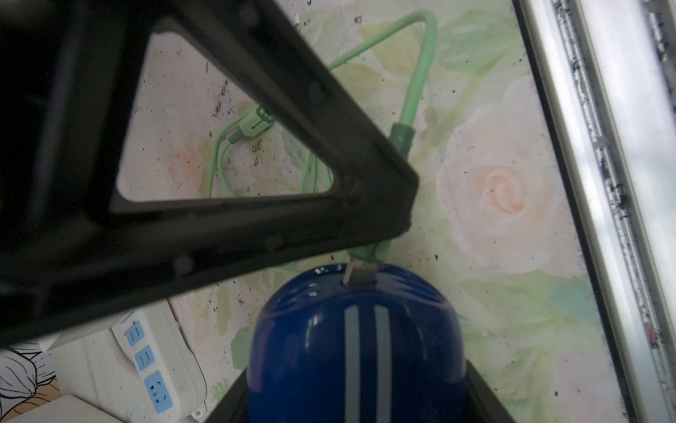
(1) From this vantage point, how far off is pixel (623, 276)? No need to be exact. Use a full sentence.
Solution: Looking through the camera, pixel (623, 276) is about 14 cm away.
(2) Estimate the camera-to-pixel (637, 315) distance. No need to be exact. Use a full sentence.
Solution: Along the camera's viewing axis, pixel (637, 315) is 13 cm out.
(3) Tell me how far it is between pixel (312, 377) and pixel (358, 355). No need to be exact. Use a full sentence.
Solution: Taking depth into account, pixel (312, 377) and pixel (358, 355) are 1 cm apart.
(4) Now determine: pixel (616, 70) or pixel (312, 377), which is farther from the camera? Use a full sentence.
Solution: From the camera's viewpoint, the farther of pixel (616, 70) and pixel (312, 377) is pixel (616, 70).
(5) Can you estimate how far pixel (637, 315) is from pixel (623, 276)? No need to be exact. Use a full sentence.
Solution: The direct distance between pixel (623, 276) and pixel (637, 315) works out to 2 cm.
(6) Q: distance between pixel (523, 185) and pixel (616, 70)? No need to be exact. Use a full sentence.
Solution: Measured point to point, pixel (523, 185) and pixel (616, 70) are 6 cm apart.
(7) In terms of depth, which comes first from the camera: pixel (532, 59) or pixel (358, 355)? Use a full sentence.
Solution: Comparing pixel (532, 59) and pixel (358, 355), the smaller distance from the camera belongs to pixel (358, 355).
